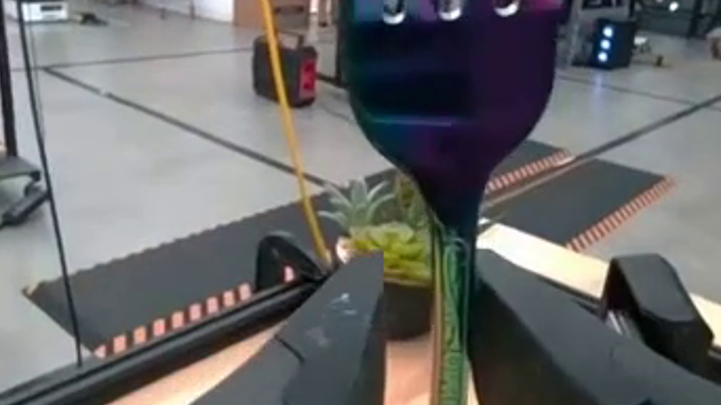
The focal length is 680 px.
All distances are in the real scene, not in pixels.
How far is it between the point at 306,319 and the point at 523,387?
26mm

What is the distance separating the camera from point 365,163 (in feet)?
11.29

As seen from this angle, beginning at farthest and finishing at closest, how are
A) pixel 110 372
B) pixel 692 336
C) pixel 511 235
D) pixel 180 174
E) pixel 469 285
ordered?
1. pixel 180 174
2. pixel 511 235
3. pixel 110 372
4. pixel 692 336
5. pixel 469 285

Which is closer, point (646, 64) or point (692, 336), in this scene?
point (692, 336)

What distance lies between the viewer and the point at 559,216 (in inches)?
113.91

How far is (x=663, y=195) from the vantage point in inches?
127.03

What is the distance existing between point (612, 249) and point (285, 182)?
1.42m

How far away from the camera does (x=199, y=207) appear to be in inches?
109.57

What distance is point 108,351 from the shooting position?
1856 mm

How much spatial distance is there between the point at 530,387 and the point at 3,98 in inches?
122.61

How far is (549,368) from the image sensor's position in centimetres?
7.0

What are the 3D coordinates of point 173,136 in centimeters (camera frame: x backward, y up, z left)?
(-358.9, 35.3, 98.7)

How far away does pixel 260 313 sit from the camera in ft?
1.70

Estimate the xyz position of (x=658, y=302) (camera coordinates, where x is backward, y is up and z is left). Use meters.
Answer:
(-0.210, -0.030, -0.091)

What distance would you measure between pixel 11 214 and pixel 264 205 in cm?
95.3

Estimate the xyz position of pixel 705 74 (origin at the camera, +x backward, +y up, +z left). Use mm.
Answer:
(-5566, 1051, -2834)

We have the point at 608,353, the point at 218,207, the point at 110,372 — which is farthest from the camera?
the point at 218,207

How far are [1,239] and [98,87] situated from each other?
2.17 metres

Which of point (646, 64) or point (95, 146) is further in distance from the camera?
point (646, 64)

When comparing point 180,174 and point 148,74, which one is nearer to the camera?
point 180,174

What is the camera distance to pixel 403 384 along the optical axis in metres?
0.47

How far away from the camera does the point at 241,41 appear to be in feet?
18.94

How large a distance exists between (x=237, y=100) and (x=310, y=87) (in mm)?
473
